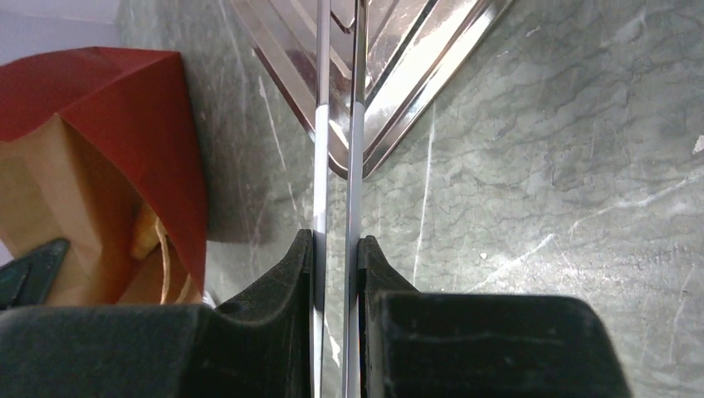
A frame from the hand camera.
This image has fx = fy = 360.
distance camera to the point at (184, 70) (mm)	509
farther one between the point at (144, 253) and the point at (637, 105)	point at (144, 253)
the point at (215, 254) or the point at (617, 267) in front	point at (617, 267)
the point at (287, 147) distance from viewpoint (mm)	361
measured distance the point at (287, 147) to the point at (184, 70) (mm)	265
